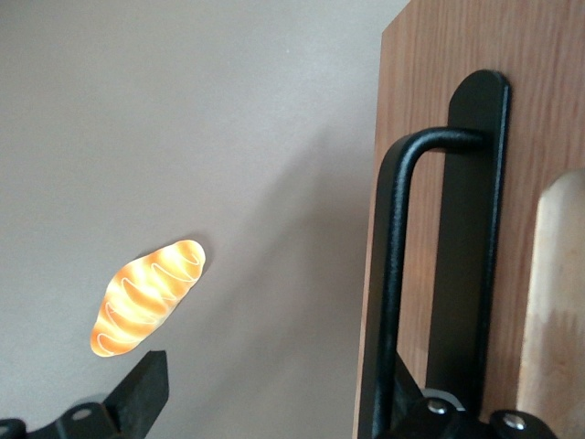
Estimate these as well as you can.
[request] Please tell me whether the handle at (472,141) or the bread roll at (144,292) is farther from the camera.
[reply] bread roll
